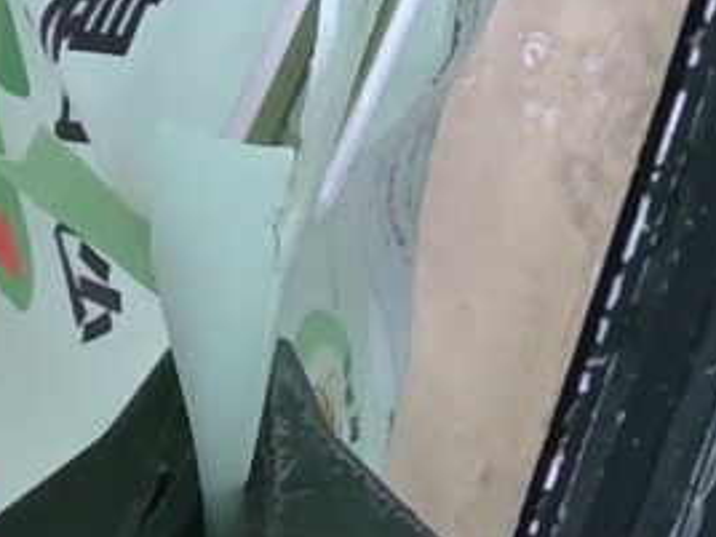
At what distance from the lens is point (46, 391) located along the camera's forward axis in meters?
0.18

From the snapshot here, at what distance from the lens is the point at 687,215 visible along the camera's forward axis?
0.43 metres

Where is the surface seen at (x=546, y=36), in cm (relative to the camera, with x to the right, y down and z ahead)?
(6.6, -8.3, 40.6)

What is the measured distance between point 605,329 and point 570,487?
0.06 metres

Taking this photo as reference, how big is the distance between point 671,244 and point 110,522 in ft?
1.23

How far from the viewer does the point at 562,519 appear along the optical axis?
1.459 feet

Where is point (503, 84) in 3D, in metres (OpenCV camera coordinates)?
(0.051, -0.065, 0.404)

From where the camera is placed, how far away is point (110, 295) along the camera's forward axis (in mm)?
166

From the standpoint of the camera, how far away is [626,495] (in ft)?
1.47

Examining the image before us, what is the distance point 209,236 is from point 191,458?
21mm

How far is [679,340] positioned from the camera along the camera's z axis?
0.44 meters

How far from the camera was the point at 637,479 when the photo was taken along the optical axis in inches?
17.69

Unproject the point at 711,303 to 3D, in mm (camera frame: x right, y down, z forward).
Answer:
(133, 12, 443)

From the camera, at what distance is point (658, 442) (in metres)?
0.45

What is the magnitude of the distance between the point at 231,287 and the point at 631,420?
35.9 cm

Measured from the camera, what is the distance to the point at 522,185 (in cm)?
41.5

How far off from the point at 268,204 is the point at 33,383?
9.2cm
